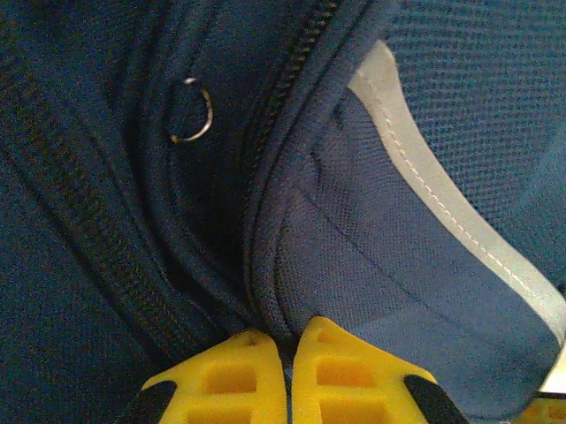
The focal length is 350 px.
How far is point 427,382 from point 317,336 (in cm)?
2.6

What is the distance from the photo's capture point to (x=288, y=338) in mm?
83

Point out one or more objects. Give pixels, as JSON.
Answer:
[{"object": "small metal ring", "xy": [196, 113]}]

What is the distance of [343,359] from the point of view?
72 millimetres

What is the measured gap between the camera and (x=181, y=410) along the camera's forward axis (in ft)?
0.183

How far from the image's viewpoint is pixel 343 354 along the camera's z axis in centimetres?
7.2

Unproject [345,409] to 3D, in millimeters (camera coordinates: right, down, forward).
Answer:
(11, 34, 59)

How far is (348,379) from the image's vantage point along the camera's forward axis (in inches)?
2.86

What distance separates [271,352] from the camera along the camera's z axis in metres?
0.073

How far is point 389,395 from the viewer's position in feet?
0.192

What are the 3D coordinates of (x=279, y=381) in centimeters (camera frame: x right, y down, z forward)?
(-0.1, 3.2, 6.4)

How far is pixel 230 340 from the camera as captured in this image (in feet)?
0.260
